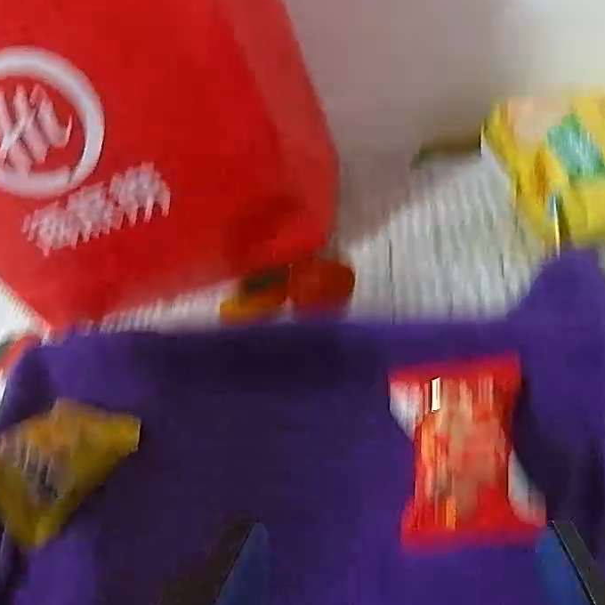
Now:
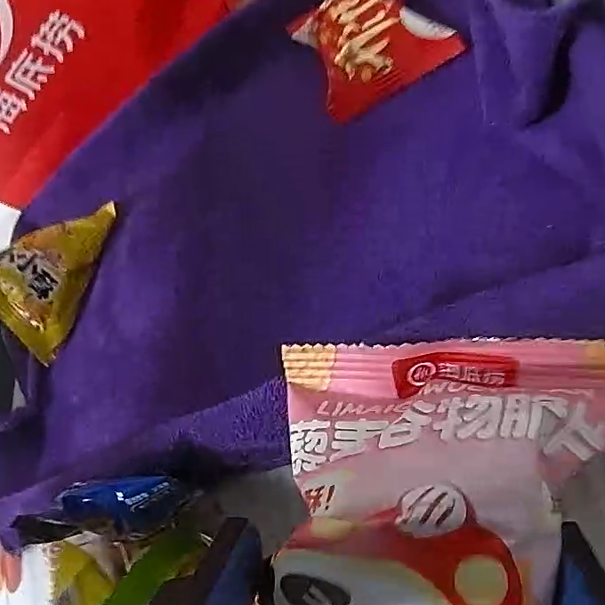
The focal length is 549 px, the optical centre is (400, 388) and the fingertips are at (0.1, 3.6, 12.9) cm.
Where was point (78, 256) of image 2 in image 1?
[87, 477]
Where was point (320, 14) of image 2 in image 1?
[430, 410]
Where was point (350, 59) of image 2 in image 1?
[443, 494]
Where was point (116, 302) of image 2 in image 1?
[114, 547]
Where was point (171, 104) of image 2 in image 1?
[235, 359]
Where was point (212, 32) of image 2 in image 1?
[310, 321]
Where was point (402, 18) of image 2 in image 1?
[507, 474]
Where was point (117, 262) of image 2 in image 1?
[126, 500]
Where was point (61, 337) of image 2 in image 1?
[47, 538]
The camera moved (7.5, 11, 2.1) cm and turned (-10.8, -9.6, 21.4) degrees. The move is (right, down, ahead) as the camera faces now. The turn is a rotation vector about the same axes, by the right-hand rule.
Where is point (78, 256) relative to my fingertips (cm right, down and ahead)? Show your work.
In image 1: (87, 477)
Lens distortion: too large to triangulate
Depth by eye ≈ 24.7 cm
Right of the camera ≈ -16.9 cm
Down from the camera ≈ -6.9 cm
From the fingertips = (right, down, depth) - fingertips = (-16.9, -6.9, 24.7) - (0.1, 3.6, 12.9) = (-17.0, -10.5, 11.8) cm
Between the fingers? no
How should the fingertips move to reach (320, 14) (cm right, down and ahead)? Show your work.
In image 1: (430, 410)
Lens distortion: too large to triangulate
Depth by eye ≈ 18.8 cm
Right of the camera ≈ -3.3 cm
Down from the camera ≈ -15.5 cm
From the fingertips = (right, down, depth) - fingertips = (-3.3, -15.5, 18.8) - (0.1, 3.6, 12.9) = (-3.4, -19.1, 5.9) cm
Between the fingers? no
